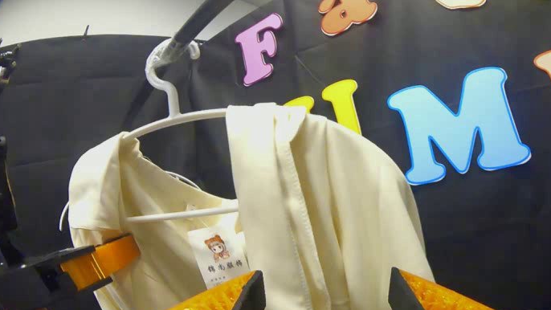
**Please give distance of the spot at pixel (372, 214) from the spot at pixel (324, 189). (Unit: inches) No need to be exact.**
2

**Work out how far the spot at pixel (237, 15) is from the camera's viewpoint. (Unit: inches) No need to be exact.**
85

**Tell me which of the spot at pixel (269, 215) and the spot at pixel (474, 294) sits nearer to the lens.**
spot at pixel (269, 215)

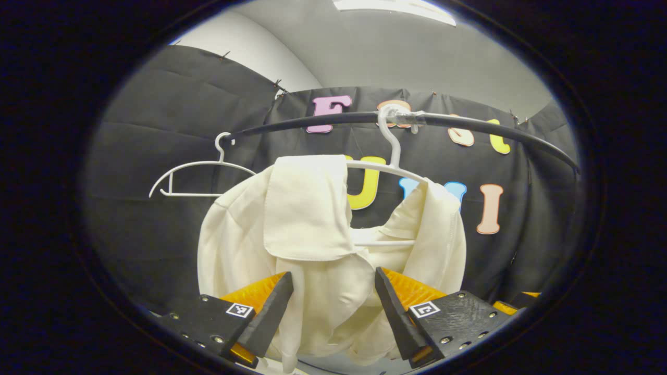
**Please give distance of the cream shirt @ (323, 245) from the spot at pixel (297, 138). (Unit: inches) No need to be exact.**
40

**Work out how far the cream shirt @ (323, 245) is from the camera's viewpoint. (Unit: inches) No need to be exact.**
5

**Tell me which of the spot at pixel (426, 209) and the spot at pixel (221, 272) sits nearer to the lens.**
spot at pixel (221, 272)

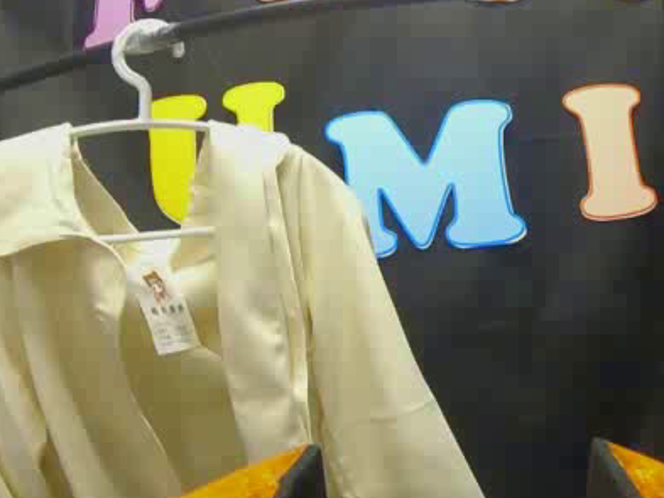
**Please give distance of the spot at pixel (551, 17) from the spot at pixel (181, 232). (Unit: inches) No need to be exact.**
35

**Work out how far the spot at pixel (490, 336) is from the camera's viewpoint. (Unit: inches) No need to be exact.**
39

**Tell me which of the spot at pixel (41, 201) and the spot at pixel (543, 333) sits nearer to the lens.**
spot at pixel (41, 201)

